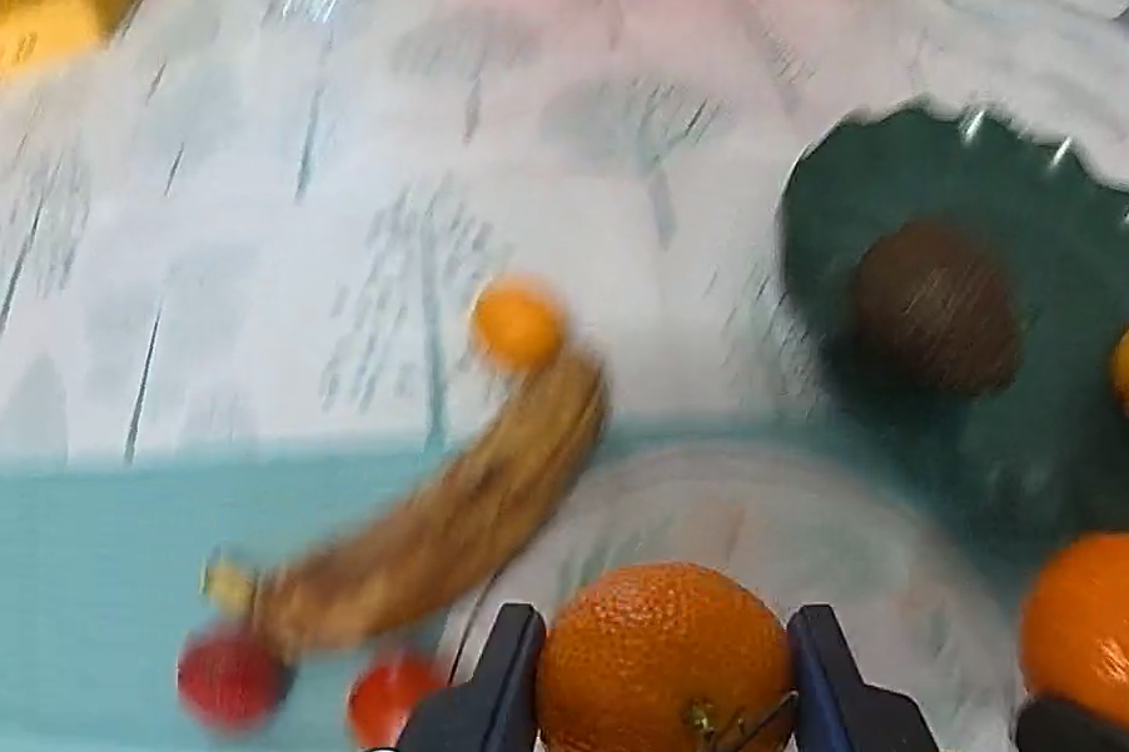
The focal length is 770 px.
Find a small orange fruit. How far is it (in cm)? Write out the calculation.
Location: (516, 325)
Endpoints: (483, 357), (551, 293)
Apparent size = √((551 - 483)² + (357 - 293)²) = 93 px
Physical size ≈ 3.3 cm
Depth = focal length × physical size / apparent size = 770 × 3.3 / 93 = 27.3 cm
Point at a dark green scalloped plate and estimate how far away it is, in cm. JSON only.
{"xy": [1058, 489], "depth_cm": 27.2}
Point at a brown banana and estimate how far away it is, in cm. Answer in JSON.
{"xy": [459, 533], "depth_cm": 21.8}
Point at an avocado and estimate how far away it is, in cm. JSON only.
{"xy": [931, 319], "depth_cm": 25.4}
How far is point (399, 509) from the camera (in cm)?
22.0
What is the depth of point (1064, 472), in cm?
27.9
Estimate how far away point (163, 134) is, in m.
0.329
